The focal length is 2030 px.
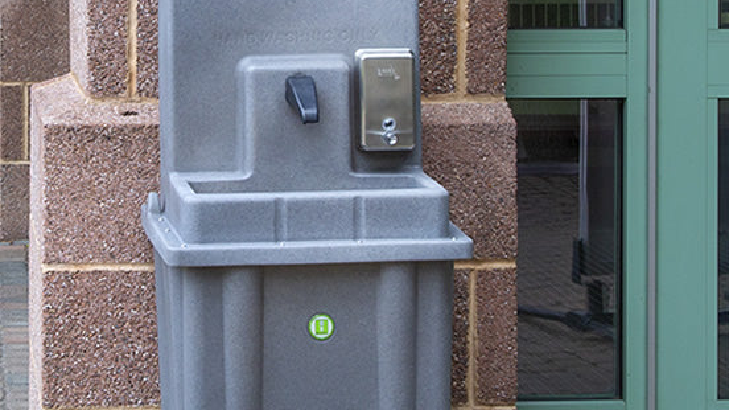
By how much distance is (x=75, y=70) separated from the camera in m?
5.41

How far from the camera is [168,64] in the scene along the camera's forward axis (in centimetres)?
461

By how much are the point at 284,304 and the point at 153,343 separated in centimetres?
77

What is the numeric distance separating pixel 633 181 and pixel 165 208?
4.75ft

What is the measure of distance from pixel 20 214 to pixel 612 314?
210 inches

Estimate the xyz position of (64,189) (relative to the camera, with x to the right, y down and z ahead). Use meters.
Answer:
(-0.74, -0.04, 4.97)

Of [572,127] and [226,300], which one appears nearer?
[226,300]

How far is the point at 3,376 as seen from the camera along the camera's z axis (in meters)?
7.29

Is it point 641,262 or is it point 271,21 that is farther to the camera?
point 641,262

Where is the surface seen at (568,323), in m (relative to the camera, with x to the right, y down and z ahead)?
(0.57, 0.33, 5.68)

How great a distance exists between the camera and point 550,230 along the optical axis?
565 centimetres

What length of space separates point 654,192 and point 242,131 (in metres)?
1.55

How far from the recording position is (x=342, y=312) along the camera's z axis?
4433mm

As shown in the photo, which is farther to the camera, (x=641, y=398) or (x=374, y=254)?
(x=641, y=398)

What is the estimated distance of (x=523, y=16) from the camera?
5536 mm

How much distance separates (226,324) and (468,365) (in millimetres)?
1035

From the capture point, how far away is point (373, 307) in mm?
4434

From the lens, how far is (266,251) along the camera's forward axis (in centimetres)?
433

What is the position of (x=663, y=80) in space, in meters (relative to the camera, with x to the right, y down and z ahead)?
(0.82, -0.34, 5.56)

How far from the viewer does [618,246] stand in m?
5.64

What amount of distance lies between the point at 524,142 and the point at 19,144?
5.22 metres
